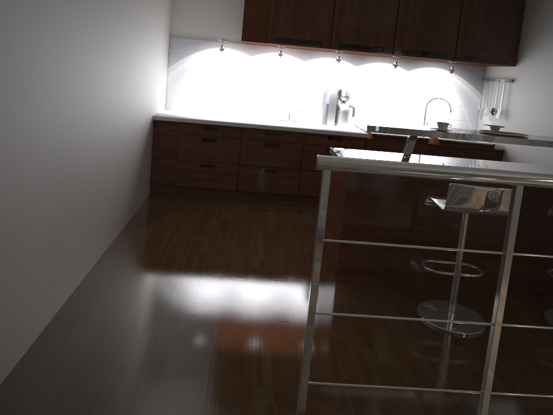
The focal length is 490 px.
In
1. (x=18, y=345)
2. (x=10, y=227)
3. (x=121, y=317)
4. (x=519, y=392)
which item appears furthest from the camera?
(x=121, y=317)

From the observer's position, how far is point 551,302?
3.37 m

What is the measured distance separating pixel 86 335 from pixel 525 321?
2.48 m

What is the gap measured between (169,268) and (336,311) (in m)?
1.12

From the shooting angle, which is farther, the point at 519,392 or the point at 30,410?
the point at 519,392

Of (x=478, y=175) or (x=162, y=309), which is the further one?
(x=162, y=309)

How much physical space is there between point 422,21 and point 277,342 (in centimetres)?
341

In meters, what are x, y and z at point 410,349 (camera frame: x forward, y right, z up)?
(2.66, 0.69, -0.71)

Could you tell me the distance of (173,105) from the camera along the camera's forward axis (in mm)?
5239

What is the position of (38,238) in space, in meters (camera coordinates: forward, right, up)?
(2.28, -1.09, -0.14)

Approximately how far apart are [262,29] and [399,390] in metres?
3.36

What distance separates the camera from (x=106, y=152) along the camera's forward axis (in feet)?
10.5

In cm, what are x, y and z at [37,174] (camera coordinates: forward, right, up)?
(216, -105, 15)

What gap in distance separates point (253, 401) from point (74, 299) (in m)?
1.24

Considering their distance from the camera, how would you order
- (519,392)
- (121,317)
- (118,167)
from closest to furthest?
(519,392) < (121,317) < (118,167)

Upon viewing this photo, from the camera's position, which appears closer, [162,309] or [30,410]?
[30,410]

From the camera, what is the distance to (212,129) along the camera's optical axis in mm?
4726

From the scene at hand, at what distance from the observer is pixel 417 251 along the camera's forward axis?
3.34 m

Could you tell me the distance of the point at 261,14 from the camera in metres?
4.44

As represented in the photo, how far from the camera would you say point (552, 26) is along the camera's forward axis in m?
4.12

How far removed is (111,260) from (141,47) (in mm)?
1709

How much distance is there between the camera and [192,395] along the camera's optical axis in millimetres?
2160

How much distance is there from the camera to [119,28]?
313 centimetres
